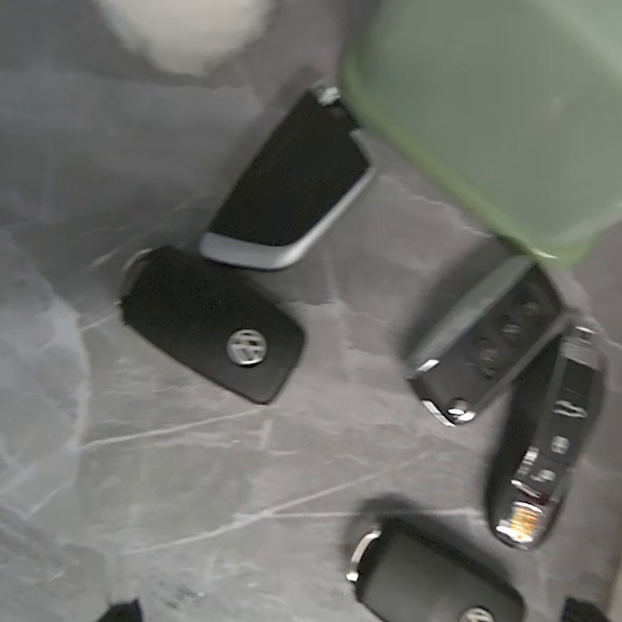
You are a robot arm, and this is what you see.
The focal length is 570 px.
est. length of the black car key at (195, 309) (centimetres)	6.4
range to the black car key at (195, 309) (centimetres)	19.9
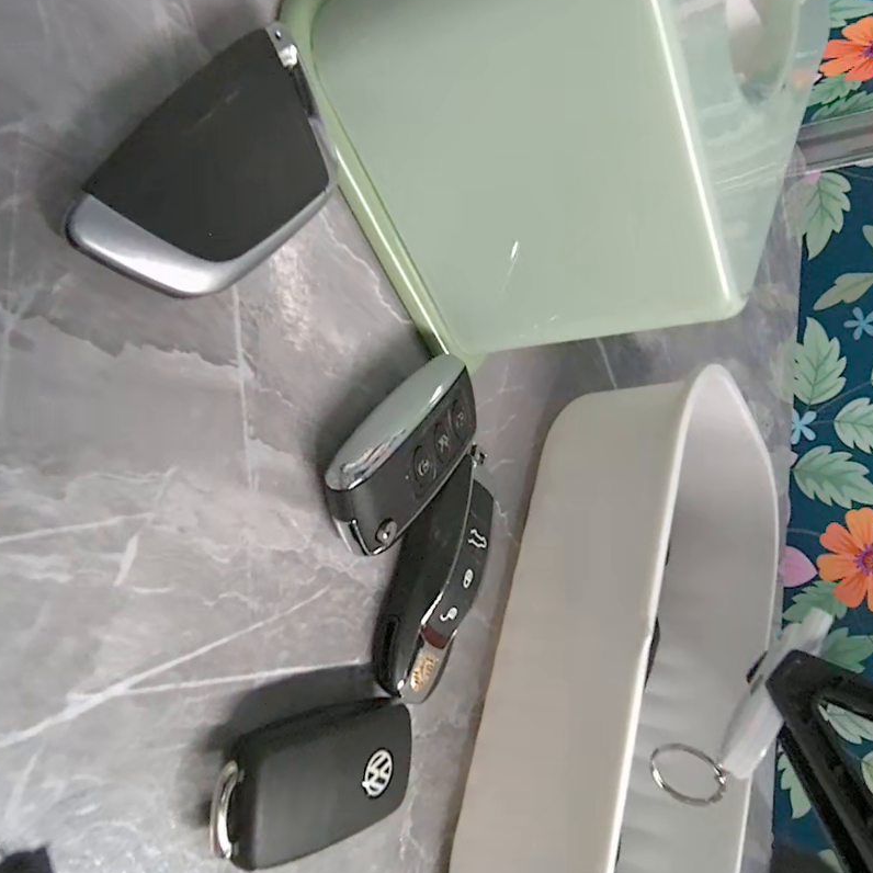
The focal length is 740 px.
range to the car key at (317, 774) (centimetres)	19.5
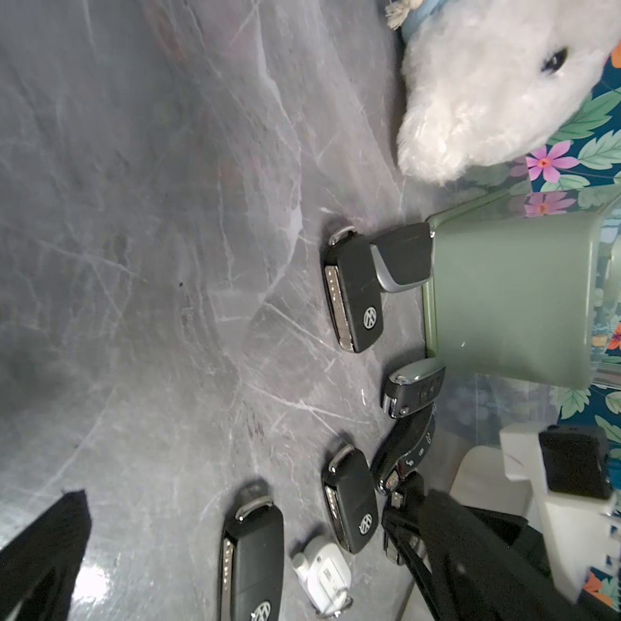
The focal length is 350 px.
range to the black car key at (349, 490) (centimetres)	21.1
